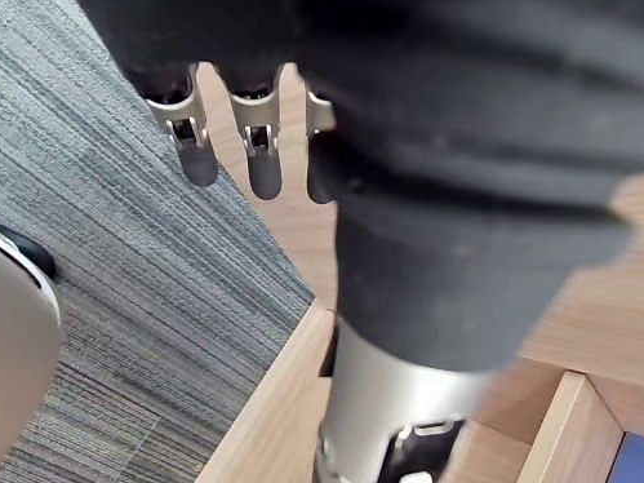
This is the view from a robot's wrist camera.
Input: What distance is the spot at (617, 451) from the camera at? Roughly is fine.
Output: Somewhere near 41 centimetres.
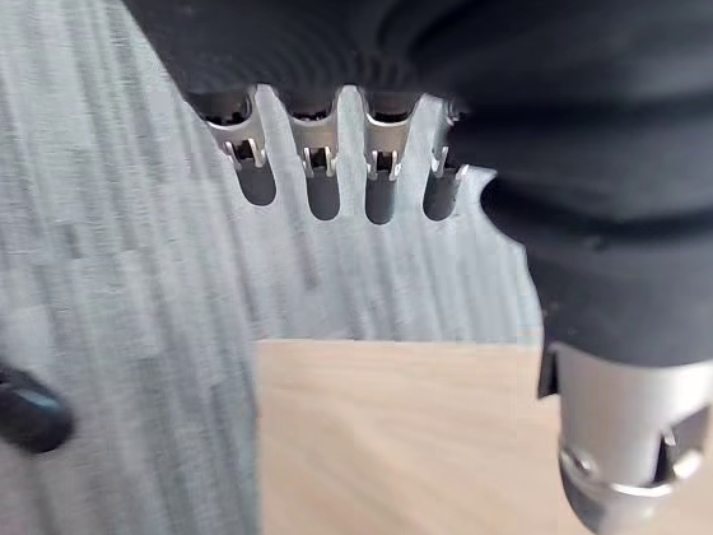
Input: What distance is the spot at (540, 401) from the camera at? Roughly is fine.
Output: Somewhere near 21 centimetres.
